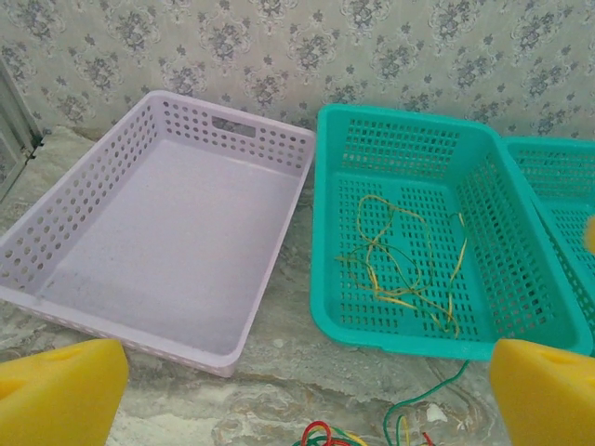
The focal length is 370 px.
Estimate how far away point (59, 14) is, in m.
0.446
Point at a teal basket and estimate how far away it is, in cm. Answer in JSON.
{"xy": [437, 166], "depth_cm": 57.2}
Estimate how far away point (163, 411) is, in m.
0.345
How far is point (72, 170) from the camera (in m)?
0.408
